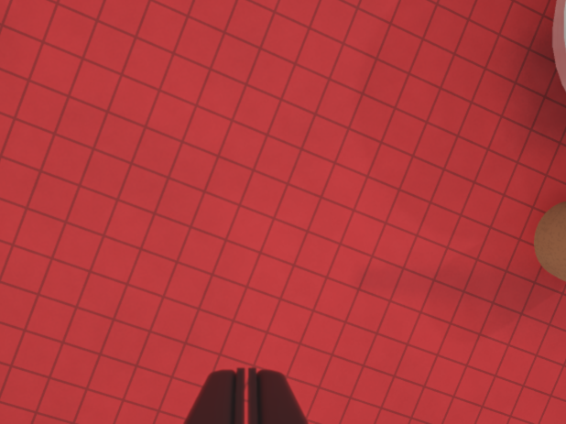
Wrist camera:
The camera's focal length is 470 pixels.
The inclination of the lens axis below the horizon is 77 degrees.
